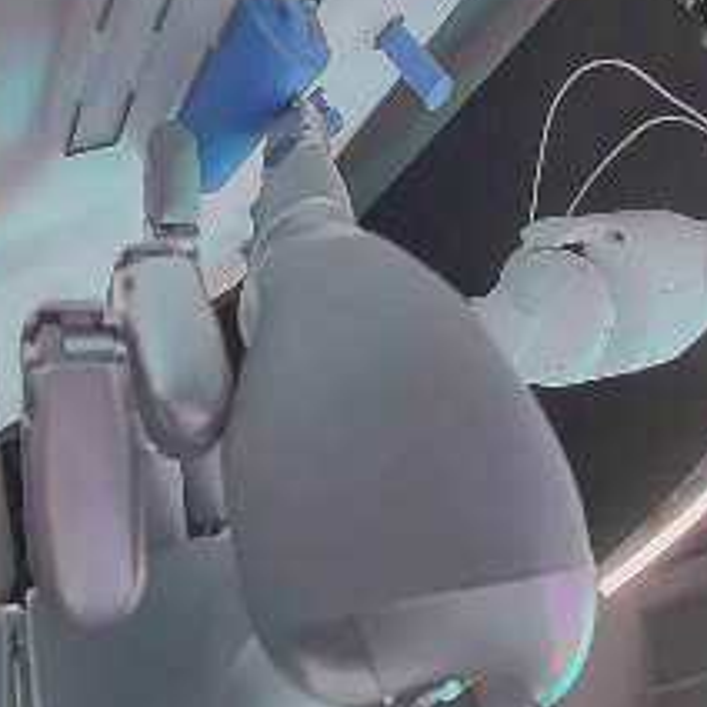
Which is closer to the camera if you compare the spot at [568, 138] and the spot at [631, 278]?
the spot at [631, 278]
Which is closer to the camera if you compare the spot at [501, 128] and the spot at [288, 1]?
the spot at [288, 1]
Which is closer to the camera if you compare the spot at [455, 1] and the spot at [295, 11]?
the spot at [295, 11]
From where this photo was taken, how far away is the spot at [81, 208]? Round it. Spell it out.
fourteen centimetres
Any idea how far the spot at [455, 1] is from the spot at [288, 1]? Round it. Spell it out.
twenty-one centimetres
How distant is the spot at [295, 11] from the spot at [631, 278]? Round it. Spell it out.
thirty-three centimetres
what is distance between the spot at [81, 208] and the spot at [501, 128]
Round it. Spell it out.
sixty-six centimetres
